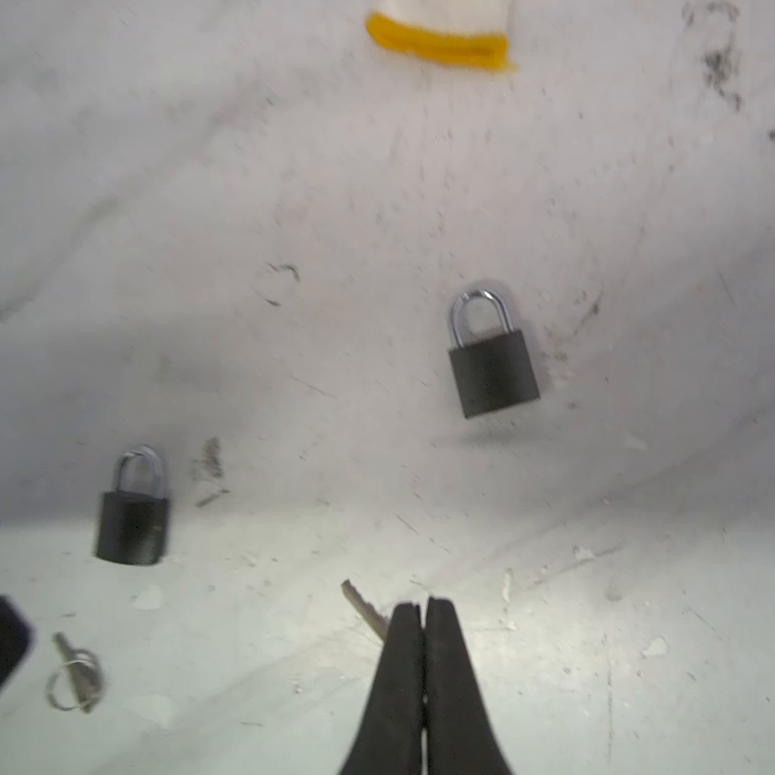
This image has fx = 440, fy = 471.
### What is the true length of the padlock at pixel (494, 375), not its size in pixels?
2.0 in

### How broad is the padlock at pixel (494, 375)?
1.2 in

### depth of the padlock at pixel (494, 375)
7.0 in

